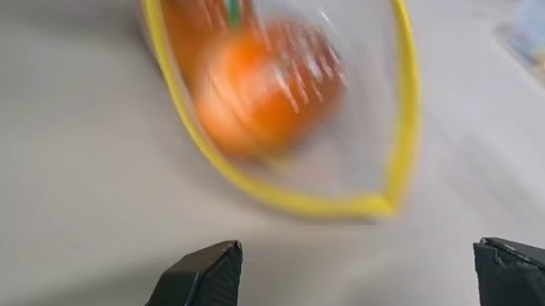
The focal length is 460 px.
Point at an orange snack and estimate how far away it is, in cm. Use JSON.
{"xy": [273, 81], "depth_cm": 16.9}
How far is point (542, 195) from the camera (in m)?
0.274
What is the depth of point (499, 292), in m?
0.086
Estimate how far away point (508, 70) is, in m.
0.383
